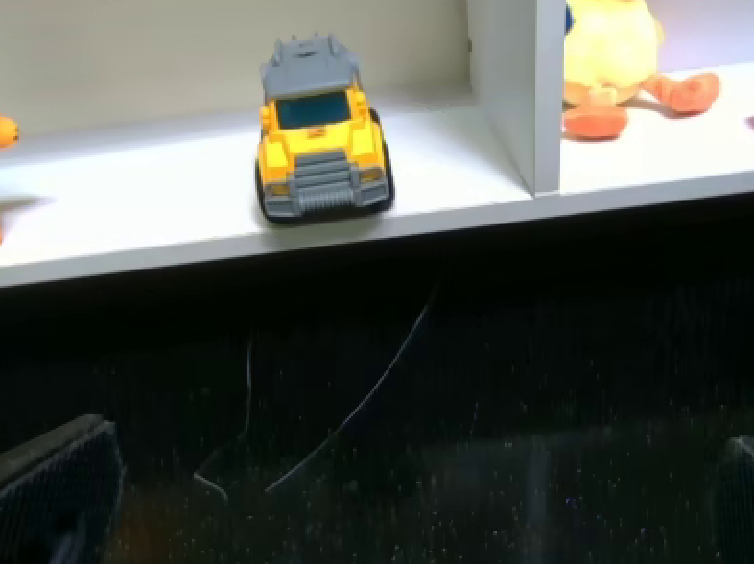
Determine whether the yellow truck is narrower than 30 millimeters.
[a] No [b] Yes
a
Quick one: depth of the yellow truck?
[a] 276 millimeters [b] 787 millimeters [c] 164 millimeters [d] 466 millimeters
a
